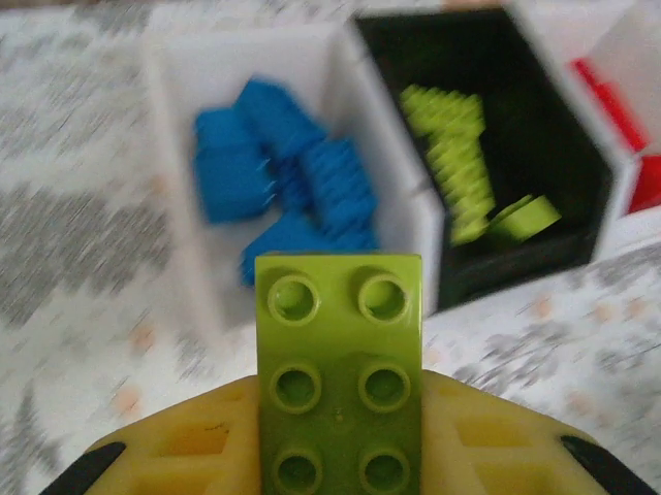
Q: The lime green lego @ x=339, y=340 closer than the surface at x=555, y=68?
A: yes
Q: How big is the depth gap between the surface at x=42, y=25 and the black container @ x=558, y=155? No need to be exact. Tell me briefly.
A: Around 4 centimeters deeper.
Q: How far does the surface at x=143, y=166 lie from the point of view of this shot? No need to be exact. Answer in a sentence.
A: That's 27 centimeters.
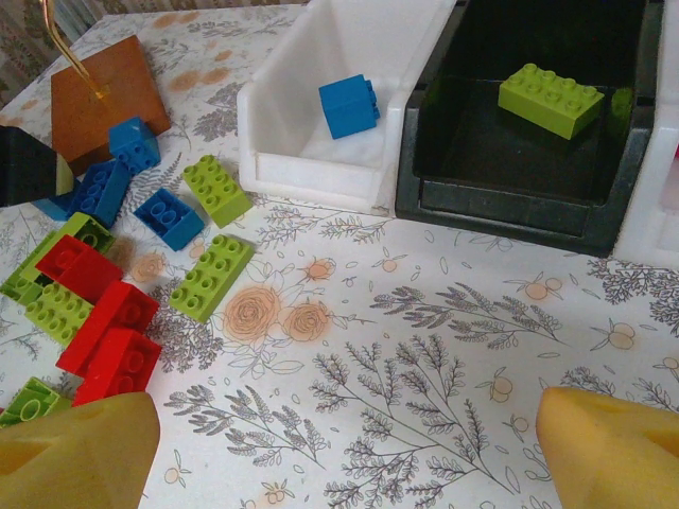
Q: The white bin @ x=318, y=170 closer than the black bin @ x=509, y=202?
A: no
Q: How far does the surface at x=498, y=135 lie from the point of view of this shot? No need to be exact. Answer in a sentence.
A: That's 31 centimeters.
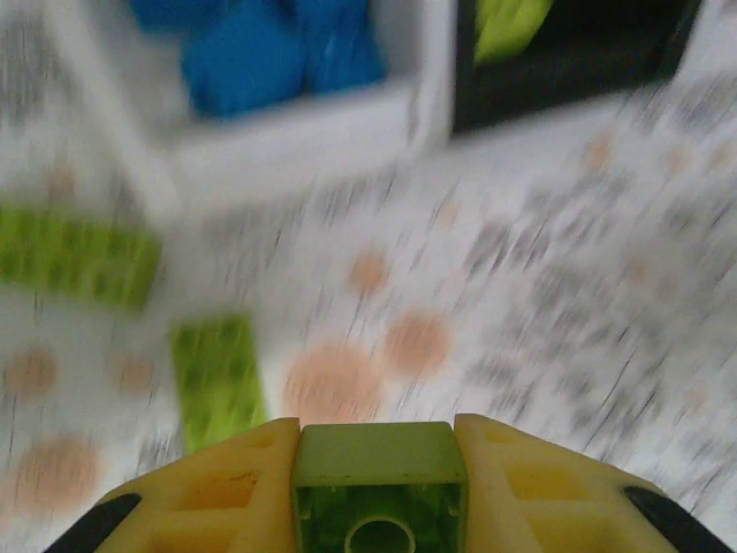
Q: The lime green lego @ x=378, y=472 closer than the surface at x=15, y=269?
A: yes
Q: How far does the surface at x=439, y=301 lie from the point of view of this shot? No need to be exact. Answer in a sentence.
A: That's 20 centimeters.
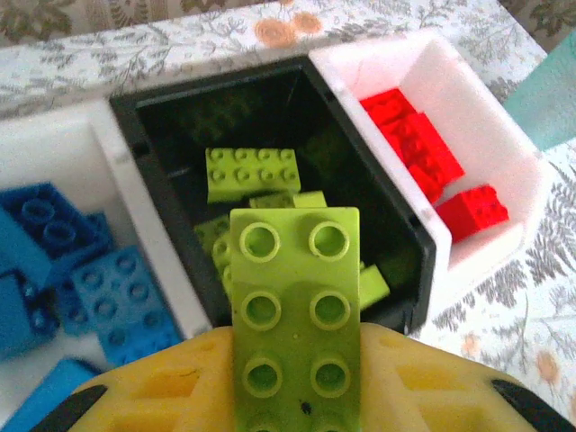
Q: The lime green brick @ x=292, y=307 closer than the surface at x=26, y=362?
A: yes
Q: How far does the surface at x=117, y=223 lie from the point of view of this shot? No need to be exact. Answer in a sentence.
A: That's 22 centimeters.
